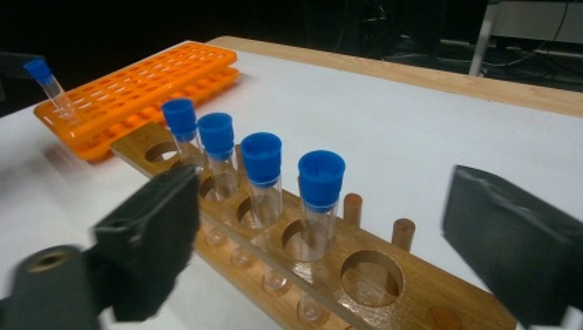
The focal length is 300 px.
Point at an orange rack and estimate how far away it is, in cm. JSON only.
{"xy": [187, 72], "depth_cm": 39.8}
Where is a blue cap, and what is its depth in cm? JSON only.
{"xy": [261, 143], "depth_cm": 12.3}
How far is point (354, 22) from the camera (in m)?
1.545
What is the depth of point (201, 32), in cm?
138.5
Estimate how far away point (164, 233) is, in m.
0.067
